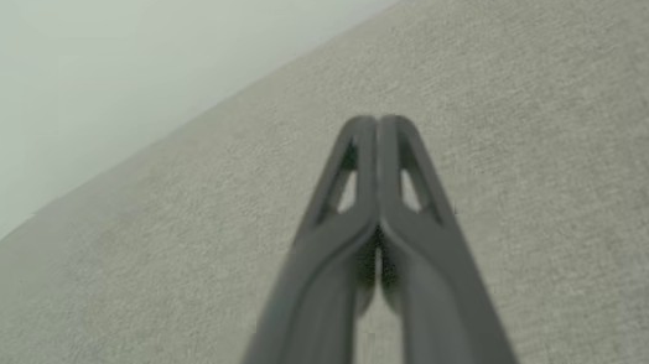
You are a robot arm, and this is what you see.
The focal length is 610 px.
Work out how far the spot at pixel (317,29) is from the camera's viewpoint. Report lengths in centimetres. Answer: 68.7 centimetres
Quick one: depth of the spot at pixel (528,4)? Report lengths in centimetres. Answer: 33.9 centimetres
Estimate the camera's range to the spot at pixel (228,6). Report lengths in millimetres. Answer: 688 millimetres
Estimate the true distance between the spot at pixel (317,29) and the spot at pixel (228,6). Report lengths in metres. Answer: 0.106 metres
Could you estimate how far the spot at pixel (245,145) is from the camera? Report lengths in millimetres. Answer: 455 millimetres
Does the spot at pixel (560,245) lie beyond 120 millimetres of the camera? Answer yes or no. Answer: yes
